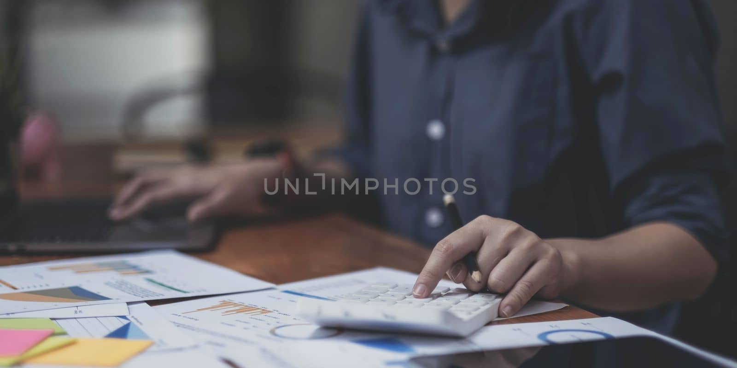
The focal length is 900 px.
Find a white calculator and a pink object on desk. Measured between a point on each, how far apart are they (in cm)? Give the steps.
White calculator: pixel (403, 310), depth ≈ 66.2 cm
Pink object on desk: pixel (40, 147), depth ≈ 141.5 cm
Gap in the image plane ≈ 56.2 cm
Depth gap = 141.5 - 66.2 = 75.3 cm
Distance = √(gap in the image plane² + depth gap²) = √(56.2² + 75.3²) = 94.0 cm
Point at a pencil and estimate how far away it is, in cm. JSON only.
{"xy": [458, 226], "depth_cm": 77.9}
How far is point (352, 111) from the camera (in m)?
1.432
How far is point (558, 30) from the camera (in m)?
1.037
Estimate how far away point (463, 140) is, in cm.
109.5
